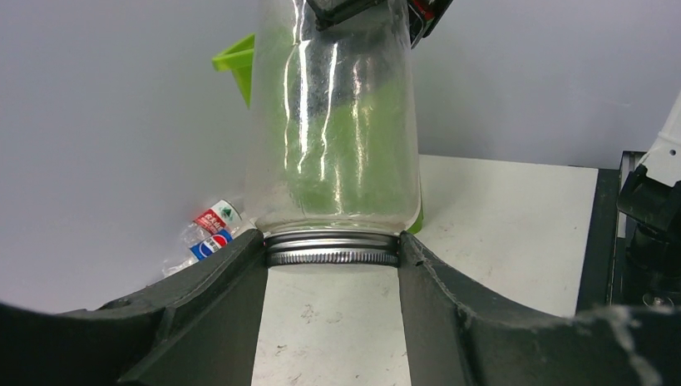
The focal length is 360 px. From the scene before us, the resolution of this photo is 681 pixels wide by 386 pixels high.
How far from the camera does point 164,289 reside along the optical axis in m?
0.09

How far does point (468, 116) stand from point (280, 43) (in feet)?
2.64

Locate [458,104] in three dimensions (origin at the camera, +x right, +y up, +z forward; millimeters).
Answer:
(283, 212, 862)

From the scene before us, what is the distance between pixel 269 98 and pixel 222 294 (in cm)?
7.9

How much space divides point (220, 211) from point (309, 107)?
0.71 metres

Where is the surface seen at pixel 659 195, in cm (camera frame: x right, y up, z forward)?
(37.4, -0.2, 41.4)

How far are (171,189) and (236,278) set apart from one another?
2.336 feet

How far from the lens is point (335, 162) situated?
129 mm

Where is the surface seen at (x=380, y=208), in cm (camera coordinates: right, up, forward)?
(1.4, -0.6, 13.0)

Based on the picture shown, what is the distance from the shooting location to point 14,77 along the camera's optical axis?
52.4 centimetres

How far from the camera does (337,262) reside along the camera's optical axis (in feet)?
0.40

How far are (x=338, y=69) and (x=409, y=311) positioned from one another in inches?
3.48

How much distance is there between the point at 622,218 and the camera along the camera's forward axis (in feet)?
1.90

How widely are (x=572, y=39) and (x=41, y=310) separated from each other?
1.05 meters

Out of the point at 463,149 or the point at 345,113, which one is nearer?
the point at 345,113

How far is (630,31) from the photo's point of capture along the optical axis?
62.5 centimetres

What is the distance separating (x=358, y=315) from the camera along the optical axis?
1.797 ft

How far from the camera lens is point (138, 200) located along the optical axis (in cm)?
68.7

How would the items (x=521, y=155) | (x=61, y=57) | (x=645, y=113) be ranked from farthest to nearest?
(x=521, y=155)
(x=645, y=113)
(x=61, y=57)

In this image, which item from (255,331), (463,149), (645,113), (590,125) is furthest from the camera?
(463,149)

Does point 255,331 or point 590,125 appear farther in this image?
point 590,125

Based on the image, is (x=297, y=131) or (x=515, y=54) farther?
(x=515, y=54)

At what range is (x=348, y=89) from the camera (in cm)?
13.2
